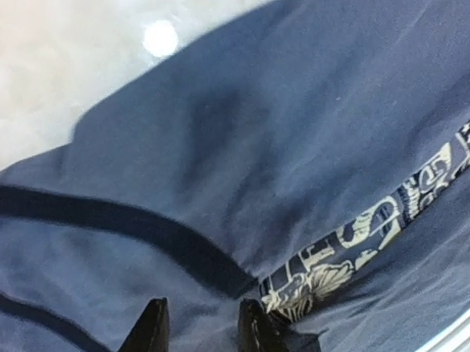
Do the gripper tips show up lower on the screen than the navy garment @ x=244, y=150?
Yep.
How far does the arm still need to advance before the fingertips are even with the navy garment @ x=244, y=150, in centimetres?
~8.9 centimetres.
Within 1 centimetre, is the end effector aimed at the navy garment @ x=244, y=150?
Nope.
